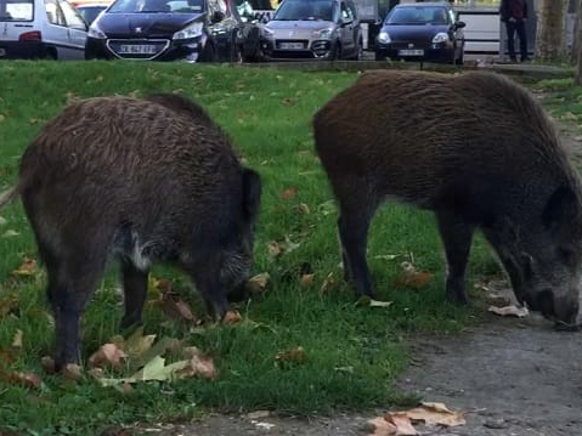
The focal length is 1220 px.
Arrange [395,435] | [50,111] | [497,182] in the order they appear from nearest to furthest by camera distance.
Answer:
[395,435]
[497,182]
[50,111]

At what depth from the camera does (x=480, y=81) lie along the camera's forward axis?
21.5ft

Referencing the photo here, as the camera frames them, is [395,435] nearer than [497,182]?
Yes

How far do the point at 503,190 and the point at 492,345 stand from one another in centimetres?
84

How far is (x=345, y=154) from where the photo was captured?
254 inches

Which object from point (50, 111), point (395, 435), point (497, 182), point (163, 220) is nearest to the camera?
point (395, 435)

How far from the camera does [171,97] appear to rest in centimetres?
576

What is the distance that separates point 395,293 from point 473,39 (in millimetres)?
31921

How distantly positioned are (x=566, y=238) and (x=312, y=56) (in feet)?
72.2

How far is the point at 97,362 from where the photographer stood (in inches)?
197

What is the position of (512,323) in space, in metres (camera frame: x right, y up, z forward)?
(1.16, -0.56, 6.39)

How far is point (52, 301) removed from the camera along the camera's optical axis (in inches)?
199

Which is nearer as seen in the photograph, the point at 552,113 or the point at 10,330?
the point at 10,330

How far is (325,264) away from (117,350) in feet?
7.12

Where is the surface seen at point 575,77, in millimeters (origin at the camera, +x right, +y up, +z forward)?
(4785, 2372, 20449)

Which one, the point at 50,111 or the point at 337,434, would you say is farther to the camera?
the point at 50,111

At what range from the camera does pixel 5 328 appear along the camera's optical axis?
533cm

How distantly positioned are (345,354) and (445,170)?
1405 millimetres

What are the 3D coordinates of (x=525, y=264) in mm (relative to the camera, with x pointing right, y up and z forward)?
(1219, -240, 6322)

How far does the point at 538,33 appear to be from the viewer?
28954 mm

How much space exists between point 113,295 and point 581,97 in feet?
42.7

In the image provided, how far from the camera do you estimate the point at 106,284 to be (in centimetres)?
640

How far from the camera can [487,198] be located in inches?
246
